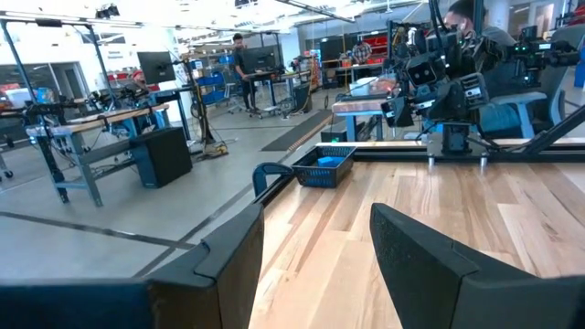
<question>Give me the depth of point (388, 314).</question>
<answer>32.0cm</answer>
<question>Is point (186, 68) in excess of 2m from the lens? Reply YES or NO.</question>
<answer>YES</answer>
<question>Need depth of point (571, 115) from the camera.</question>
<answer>59.8cm</answer>
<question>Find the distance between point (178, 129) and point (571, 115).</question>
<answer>374.8cm</answer>
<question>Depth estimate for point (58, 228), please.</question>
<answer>277.5cm</answer>
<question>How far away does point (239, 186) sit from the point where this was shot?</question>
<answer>315.0cm</answer>
